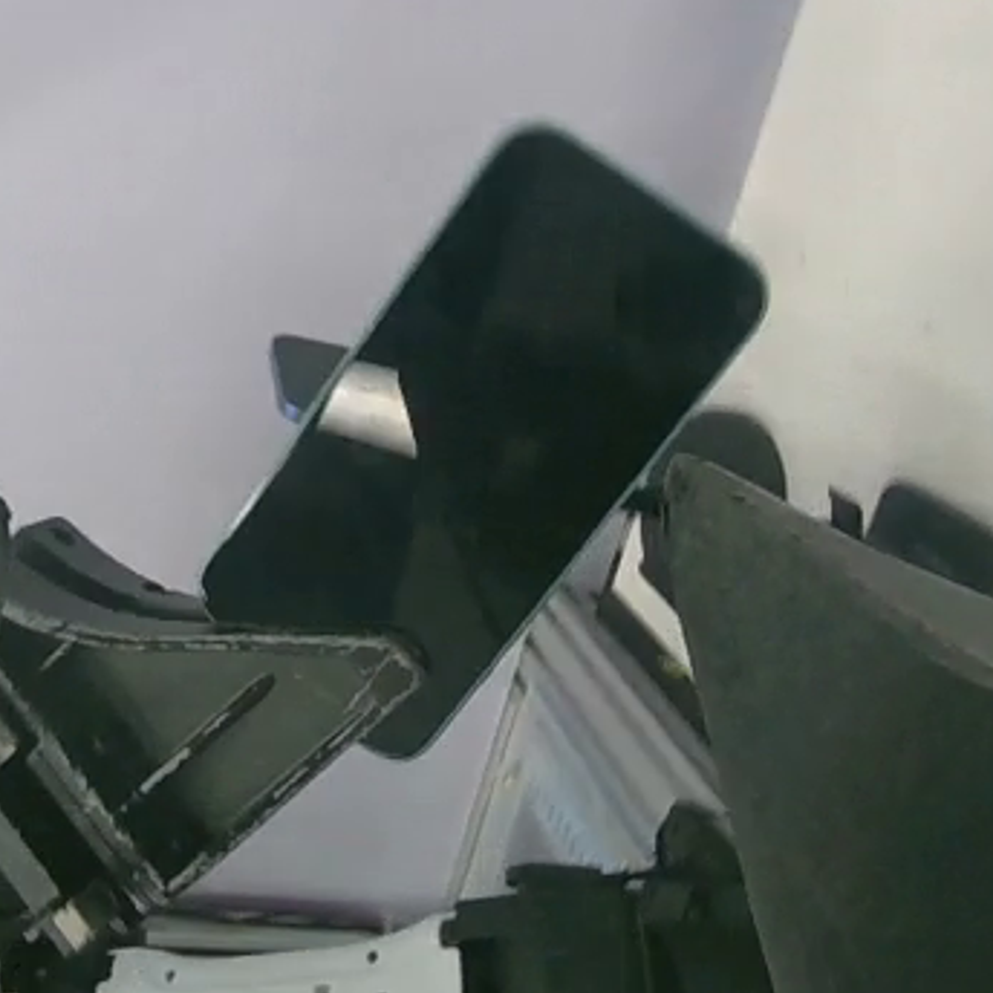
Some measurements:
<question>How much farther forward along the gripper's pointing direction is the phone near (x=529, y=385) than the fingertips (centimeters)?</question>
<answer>7.7 cm.</answer>
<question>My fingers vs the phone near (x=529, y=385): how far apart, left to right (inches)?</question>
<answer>1.7 in to the right.</answer>
